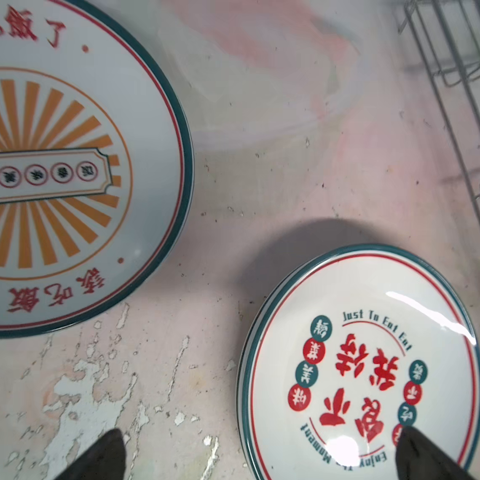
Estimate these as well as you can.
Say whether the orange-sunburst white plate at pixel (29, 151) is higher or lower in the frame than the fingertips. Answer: The orange-sunburst white plate at pixel (29, 151) is higher in the frame.
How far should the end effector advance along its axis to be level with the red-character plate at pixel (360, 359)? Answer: Ignoring sideways offset, the red-character plate at pixel (360, 359) is ahead of the fingertips along the tool axis by 0.113 metres.
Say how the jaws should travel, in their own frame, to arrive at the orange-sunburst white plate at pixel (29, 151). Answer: The hand-frame displacement from the fingertips to the orange-sunburst white plate at pixel (29, 151) is 0.127 metres to the left, 0.075 metres up and 0.112 metres forward.
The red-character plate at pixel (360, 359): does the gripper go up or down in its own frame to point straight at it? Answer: To aim directly at the red-character plate at pixel (360, 359), the end effector must shift, in its own frame, down.
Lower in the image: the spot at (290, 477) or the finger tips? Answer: The spot at (290, 477) is lower in the image.
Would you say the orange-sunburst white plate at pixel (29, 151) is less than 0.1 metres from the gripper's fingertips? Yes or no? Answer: no
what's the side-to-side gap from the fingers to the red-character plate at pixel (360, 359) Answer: The side offset from the fingertips to the red-character plate at pixel (360, 359) works out to 0.084 metres to the right.
